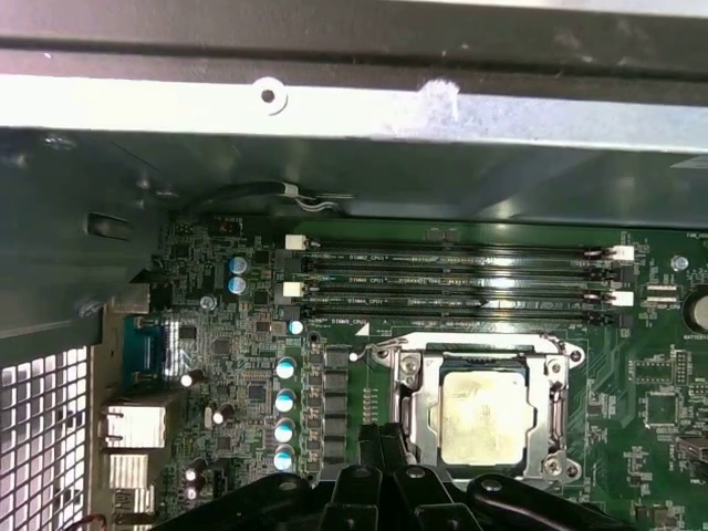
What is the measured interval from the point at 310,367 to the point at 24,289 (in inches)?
4.96

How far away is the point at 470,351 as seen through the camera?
20.9cm

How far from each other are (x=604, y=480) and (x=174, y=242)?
0.24m

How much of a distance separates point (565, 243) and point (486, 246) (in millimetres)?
39

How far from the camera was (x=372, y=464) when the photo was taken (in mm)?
123

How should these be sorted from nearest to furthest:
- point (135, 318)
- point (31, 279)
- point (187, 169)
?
point (31, 279), point (187, 169), point (135, 318)

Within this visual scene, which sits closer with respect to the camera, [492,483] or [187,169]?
[492,483]

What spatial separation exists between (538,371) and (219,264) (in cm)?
15.8

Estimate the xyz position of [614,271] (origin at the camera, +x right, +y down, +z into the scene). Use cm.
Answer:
(12.1, 0.0, 20.0)

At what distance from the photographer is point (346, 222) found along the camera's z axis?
8.24 inches

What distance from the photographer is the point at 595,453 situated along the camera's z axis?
214mm

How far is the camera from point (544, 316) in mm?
211

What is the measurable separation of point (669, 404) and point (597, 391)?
0.124ft

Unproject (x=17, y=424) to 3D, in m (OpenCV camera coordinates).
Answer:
(-0.101, 0.046, 0.130)

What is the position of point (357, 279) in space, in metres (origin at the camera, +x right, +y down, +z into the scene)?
(0.002, 0.004, 0.208)

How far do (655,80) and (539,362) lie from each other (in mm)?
167

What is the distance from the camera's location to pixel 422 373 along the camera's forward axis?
20.3 cm

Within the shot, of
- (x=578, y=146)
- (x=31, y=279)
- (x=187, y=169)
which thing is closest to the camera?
(x=578, y=146)

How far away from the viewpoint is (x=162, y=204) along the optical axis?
0.519ft

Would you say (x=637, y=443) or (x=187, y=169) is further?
(x=637, y=443)

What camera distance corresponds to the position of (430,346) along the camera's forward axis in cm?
20.9

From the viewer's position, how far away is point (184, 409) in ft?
0.67

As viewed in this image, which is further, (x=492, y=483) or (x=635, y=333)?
(x=635, y=333)
